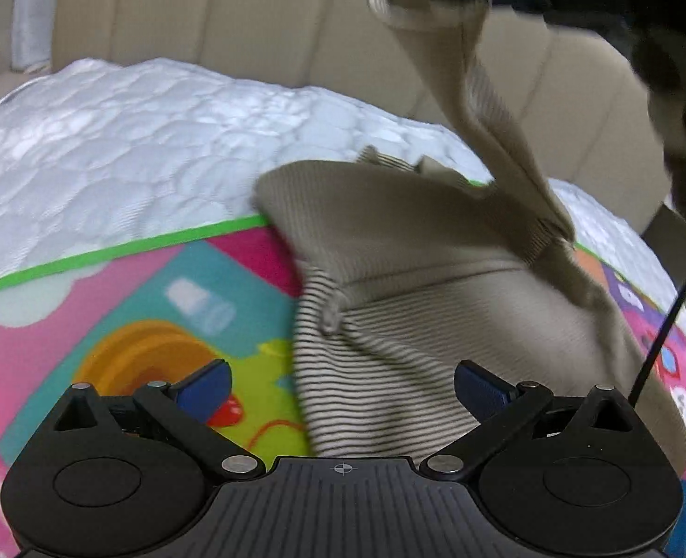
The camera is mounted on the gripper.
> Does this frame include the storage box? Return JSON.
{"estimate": false}
> Locate the beige striped sweater and estimate the distance from the camera (inches). Return JSON.
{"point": [411, 268], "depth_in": 9.0}
> Less than 4 in between the lens and the colourful play mat located at column 122, row 324? Return JSON.
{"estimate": false}
